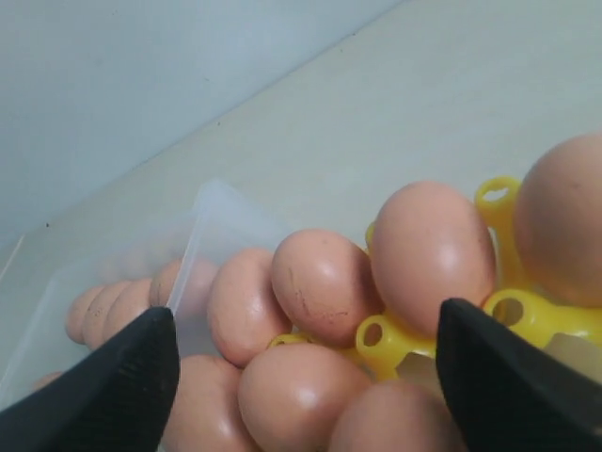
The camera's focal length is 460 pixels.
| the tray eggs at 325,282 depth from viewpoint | 17.8 cm. |
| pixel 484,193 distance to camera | 17.4 cm. |
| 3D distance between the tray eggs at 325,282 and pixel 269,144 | 23.9 cm. |
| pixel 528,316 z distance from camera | 13.5 cm. |
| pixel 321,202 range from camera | 30.9 cm. |
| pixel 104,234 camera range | 56.7 cm. |
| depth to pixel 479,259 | 15.1 cm. |
